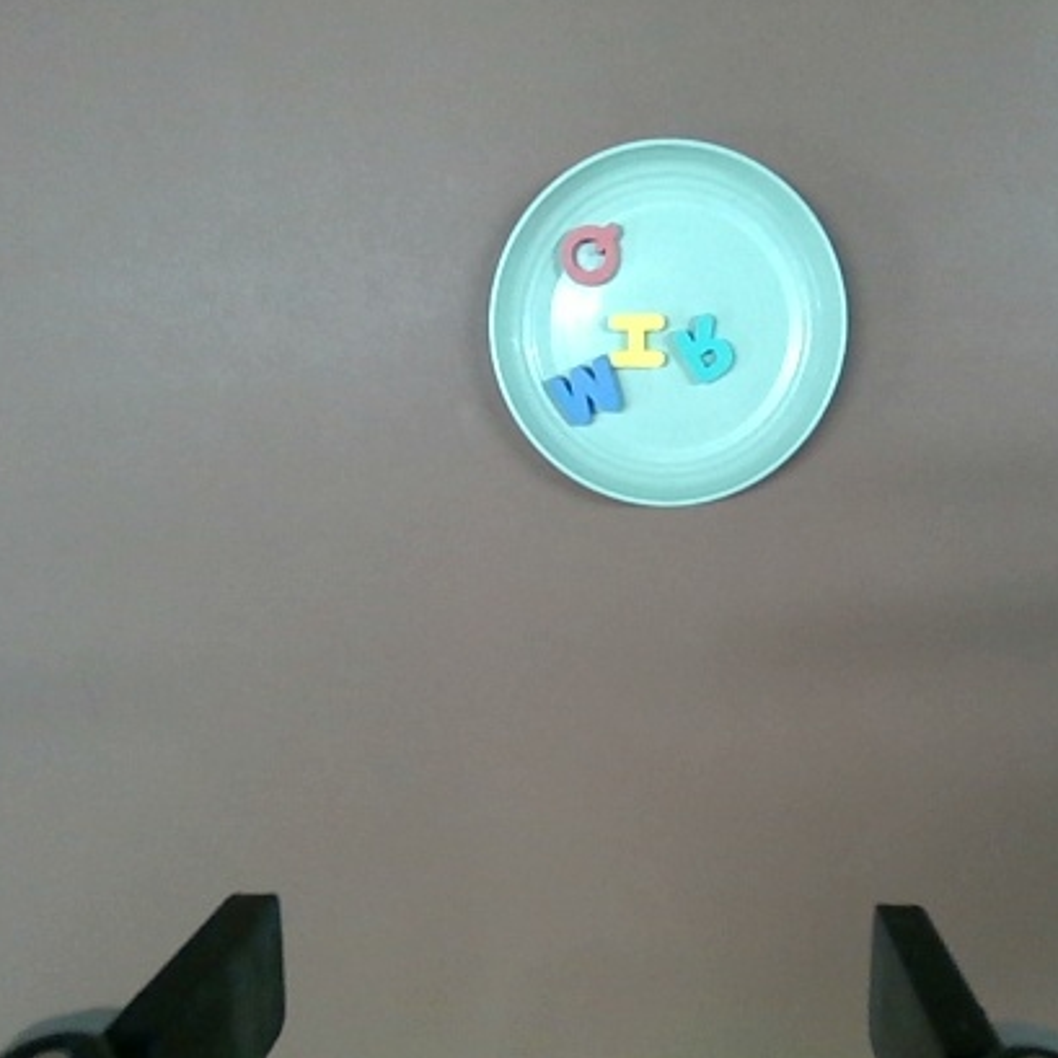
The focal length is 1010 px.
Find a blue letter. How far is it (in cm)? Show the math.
Position in the image: (585, 394)
Opposite edges: (557, 405), (617, 380)
Size in pixels = √((617 - 557)² + (405 - 380)²) = 65 px
Actual size ≈ 3.7 cm
Distance from the camera = focal length · actual size / size in pixels = 1010 · 3.7 / 65 = 57.5 cm
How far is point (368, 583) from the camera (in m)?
0.616
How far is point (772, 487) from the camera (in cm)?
60.0
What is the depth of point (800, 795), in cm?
64.3
